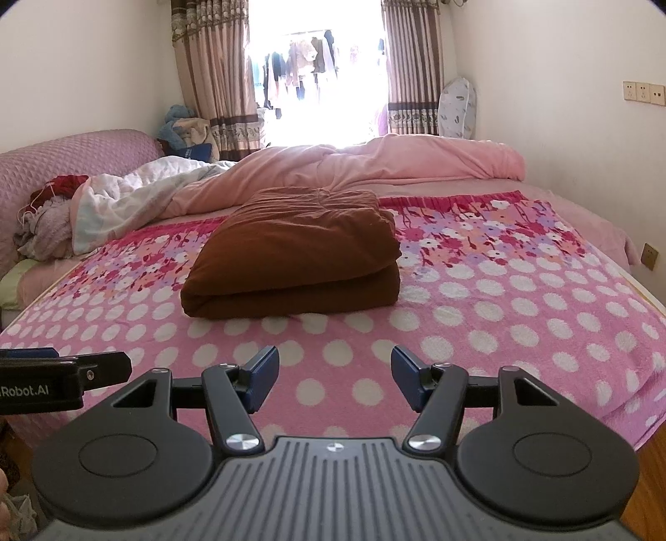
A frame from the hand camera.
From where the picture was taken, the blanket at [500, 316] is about 0.36 m away.
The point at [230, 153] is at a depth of 2.43 m.
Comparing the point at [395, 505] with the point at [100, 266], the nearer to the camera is the point at [395, 505].
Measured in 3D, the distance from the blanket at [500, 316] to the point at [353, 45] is 3.36 m.
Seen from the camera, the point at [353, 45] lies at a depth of 2.62 m.
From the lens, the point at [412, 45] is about 2.15 m away.
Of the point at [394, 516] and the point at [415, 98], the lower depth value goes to the point at [394, 516].
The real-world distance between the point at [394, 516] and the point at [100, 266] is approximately 0.85 m.
